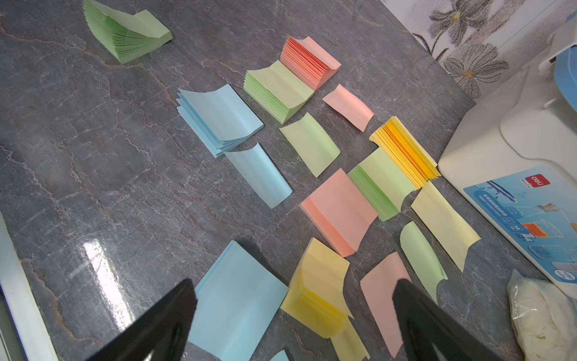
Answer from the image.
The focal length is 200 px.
Query: Cropping in from just one edge, from which edge, top or bottom, would the pink page at x=341, y=99 survive longer than the blue page at x=253, y=163? Answer in JSON.
Result: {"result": "bottom"}
Query: Which way would a fan aimed from the green page at x=417, y=250 at the blue page at x=253, y=163 push the air, left or right as seen by the camera? Answer in JSON.
Result: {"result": "left"}
Query: Supposing the image were spun a quarter turn twice, would the blue page at x=253, y=163 lie to the right or left of the green page at x=417, y=250? Answer in JSON.
Result: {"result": "right"}
